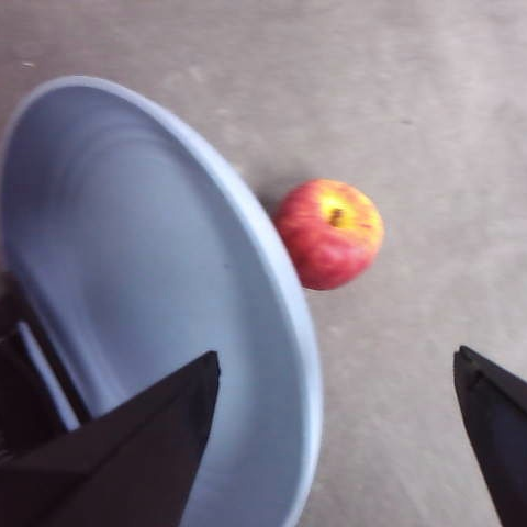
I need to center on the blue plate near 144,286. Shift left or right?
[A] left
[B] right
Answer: [A]
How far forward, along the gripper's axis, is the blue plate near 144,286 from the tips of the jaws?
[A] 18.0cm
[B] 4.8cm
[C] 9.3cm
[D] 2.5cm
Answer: [C]
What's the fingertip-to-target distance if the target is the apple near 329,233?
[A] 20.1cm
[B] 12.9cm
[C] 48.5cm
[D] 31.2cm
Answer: [A]
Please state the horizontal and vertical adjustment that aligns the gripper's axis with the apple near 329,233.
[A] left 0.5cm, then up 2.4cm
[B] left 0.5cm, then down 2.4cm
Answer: [B]
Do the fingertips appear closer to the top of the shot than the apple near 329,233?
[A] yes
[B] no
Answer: [B]
